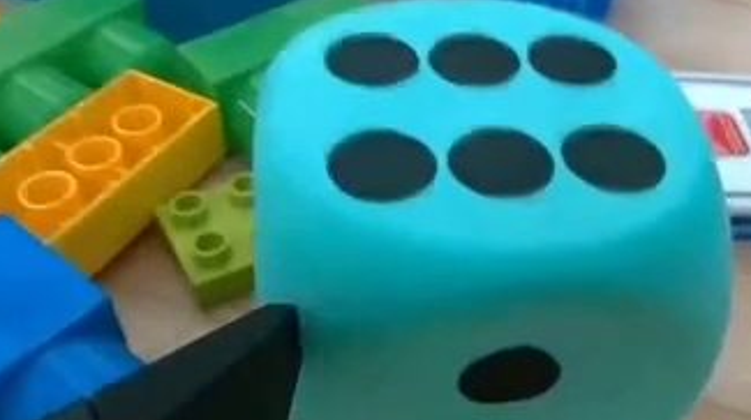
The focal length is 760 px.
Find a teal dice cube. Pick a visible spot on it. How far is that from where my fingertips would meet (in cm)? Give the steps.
Where the fingertips would meet: at (545, 340), depth ≈ 10.9 cm
Teal dice cube: at (495, 255), depth ≈ 10.5 cm
Forward = object depth − fingertip depth = 10.5 − 10.9 = -0.4 cm
Right of the fingertips ≈ -0.7 cm
Down from the fingertips ≈ -1.3 cm
Total distance = √(forward² + right² + down²) = √((-0.4)² + (-0.7)² + (-1.3)²) = 1.5 cm
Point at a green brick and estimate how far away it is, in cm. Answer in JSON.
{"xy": [206, 220], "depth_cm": 20.1}
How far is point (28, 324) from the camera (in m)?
0.150
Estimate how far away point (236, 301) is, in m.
0.195
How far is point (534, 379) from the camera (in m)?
0.120
